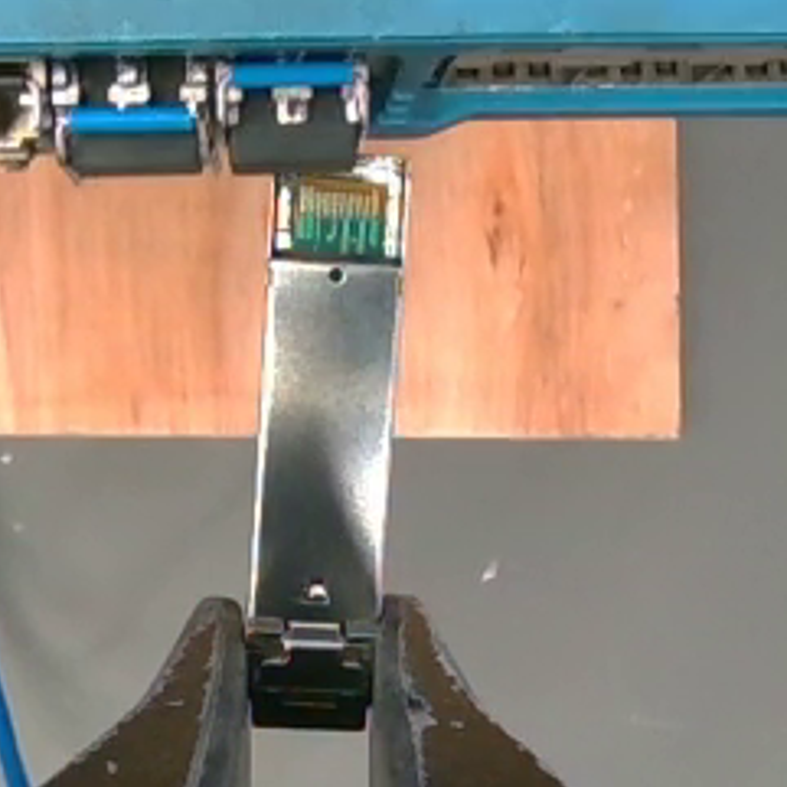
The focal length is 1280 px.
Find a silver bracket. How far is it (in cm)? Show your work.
Position in the image: (334, 272)
Opposite edges: (258, 437), (389, 444)
Apparent span = sqrt((389 - 258)**2 + (444 - 437)**2) = 131 px
Actual span ~ 1.3 cm
Distance from the camera = focal length * actual span / apparent span = 1280 * 1.3 / 131 = 12.7 cm
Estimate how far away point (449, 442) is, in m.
0.406
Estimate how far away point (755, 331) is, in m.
0.416
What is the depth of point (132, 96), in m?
0.110
